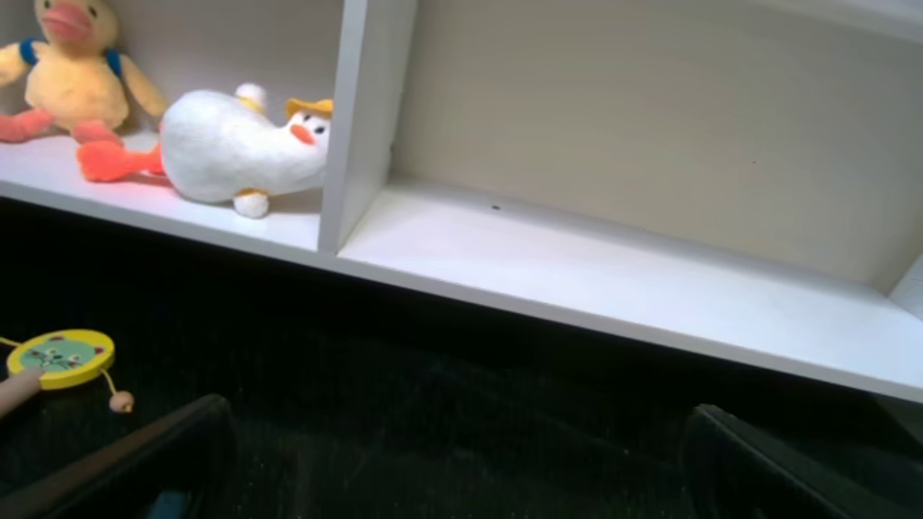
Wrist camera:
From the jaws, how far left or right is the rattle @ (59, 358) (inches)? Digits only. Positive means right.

-9.6

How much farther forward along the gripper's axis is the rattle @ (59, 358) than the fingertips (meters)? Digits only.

0.145

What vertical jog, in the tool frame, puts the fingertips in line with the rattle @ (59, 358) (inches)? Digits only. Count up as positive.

-4.4

